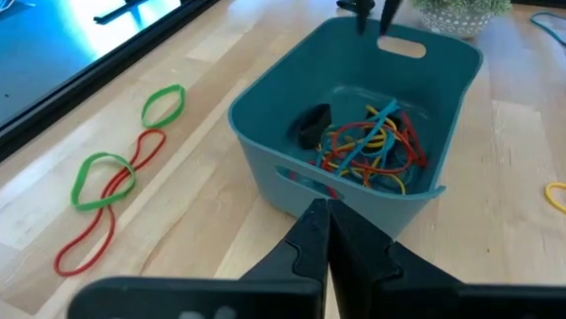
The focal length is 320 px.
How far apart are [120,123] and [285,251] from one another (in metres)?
0.317

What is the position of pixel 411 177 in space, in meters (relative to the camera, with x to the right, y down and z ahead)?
(0.108, 0.015, 0.265)

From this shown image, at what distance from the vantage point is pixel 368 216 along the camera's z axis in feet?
0.613

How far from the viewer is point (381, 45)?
326 mm

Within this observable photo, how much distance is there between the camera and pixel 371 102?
34.1 cm

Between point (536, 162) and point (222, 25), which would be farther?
point (222, 25)

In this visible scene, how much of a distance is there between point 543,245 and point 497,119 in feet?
0.484

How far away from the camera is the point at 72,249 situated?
0.770 feet

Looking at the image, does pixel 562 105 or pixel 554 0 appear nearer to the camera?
pixel 562 105

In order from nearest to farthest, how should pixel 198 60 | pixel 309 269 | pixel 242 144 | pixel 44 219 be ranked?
1. pixel 309 269
2. pixel 242 144
3. pixel 44 219
4. pixel 198 60

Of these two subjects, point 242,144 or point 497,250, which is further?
point 497,250

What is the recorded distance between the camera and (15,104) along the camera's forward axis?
176.8 centimetres

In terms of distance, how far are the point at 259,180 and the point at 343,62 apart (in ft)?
0.580

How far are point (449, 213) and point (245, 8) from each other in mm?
452

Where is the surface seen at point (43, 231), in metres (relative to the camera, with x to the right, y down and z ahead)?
(-0.183, 0.055, 0.245)

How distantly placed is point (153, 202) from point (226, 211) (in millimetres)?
62

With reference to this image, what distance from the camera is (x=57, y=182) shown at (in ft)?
0.915

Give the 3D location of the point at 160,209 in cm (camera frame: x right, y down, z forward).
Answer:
(-9.9, 4.0, 25.8)

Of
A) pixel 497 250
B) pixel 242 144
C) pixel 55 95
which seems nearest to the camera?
pixel 242 144

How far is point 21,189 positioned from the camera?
10.79 inches

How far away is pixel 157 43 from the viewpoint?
444 millimetres

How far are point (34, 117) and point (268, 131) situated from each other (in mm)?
240

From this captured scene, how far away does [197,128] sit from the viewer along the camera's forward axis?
0.325 meters
